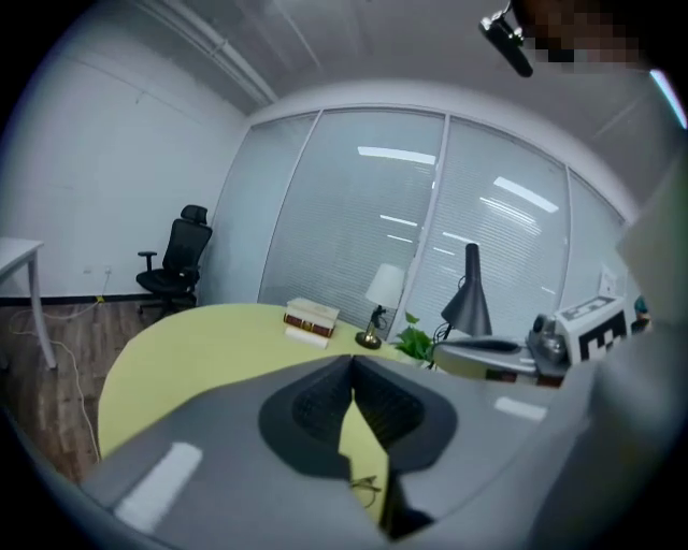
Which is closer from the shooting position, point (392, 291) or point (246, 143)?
point (392, 291)

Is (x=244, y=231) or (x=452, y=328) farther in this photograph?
(x=244, y=231)

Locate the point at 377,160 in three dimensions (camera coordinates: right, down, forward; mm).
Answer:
(212, -802, 1002)

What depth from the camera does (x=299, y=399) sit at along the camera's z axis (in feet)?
0.186

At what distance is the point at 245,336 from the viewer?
0.482 metres

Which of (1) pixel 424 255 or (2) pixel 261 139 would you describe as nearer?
(1) pixel 424 255

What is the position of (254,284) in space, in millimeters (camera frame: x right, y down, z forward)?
(-817, 93, 1299)

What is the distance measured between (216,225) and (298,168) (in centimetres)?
121.3

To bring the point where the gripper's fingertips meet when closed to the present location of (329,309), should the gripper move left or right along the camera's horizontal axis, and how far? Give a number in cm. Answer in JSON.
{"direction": "left", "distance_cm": 9.6}

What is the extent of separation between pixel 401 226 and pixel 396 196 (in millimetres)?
209

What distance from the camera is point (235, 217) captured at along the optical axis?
1428 millimetres

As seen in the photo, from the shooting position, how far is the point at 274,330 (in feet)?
1.959

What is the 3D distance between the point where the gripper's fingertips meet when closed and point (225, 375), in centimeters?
40.8

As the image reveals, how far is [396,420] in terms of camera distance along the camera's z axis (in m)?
0.061

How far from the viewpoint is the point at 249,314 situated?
643 mm

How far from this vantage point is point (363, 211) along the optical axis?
1.026 meters

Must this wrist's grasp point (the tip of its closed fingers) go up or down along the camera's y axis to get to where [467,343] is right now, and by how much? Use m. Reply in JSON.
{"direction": "down", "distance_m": 0.022}

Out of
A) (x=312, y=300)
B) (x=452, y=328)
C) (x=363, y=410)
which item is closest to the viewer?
(x=363, y=410)

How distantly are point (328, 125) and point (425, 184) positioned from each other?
1025 millimetres

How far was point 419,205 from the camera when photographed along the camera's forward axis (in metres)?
0.920

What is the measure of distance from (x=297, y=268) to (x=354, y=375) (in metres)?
1.140

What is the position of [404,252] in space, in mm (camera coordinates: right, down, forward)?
(344, -125, 946)

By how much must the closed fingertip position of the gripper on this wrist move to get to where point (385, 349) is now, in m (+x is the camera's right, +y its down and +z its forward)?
(0.171, 0.311, 0.611)

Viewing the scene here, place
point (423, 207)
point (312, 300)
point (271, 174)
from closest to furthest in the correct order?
point (423, 207), point (312, 300), point (271, 174)

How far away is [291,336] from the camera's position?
0.581 m

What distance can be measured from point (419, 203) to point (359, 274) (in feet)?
1.941

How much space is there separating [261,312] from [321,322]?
0.999 ft
